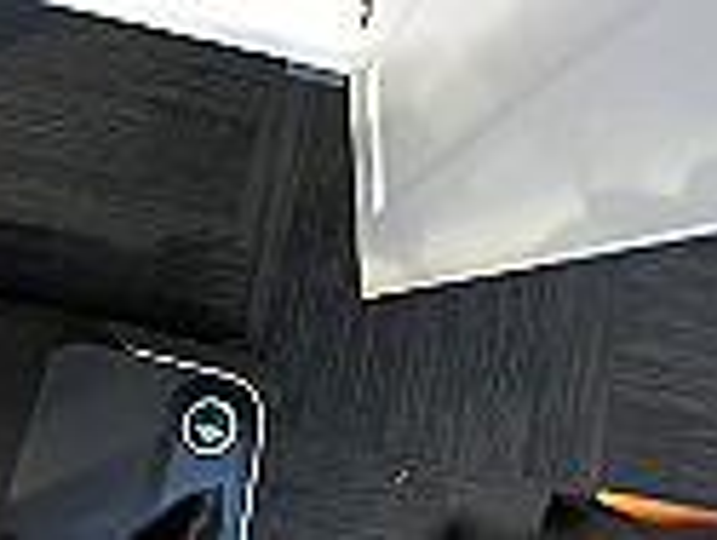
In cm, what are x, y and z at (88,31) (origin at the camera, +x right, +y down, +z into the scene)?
(-43.2, -38.3, 76.0)

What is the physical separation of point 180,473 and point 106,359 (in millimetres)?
138

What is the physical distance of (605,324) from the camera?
0.897 metres

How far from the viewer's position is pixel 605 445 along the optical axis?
88.0 cm

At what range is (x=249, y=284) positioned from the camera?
2.563 ft

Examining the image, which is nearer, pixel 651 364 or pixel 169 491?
pixel 169 491

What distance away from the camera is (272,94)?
817mm

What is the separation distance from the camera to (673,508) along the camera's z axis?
902 millimetres

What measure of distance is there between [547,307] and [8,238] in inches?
34.20

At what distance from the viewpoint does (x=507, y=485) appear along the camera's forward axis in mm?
839

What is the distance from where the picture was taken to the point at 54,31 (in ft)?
2.455

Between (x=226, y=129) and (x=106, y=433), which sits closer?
(x=106, y=433)

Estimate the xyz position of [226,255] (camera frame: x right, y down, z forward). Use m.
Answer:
(-0.210, -0.023, 0.777)

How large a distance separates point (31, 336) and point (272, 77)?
54.2 centimetres

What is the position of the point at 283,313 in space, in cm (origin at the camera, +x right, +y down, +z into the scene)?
(-11.9, 6.8, 78.8)

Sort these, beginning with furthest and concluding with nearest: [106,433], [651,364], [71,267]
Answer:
[651,364], [71,267], [106,433]

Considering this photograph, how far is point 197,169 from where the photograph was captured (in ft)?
2.555

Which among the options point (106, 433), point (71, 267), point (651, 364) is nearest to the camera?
point (106, 433)

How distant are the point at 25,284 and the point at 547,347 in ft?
2.749

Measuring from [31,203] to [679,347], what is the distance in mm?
1096

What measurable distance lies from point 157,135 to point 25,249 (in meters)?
0.269

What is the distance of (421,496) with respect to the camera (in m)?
0.807
